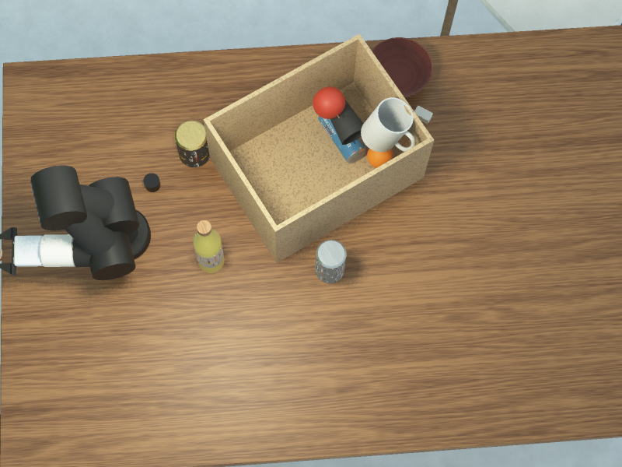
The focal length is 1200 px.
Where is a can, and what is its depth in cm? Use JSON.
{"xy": [192, 143], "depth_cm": 269.3}
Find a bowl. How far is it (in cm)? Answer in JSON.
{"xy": [405, 64], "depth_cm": 288.2}
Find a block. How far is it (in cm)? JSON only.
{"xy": [423, 114], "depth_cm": 282.2}
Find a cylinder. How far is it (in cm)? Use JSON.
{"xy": [152, 182], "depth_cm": 274.9}
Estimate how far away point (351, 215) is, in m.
2.729
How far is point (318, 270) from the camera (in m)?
2.656
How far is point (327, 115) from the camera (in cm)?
266.2
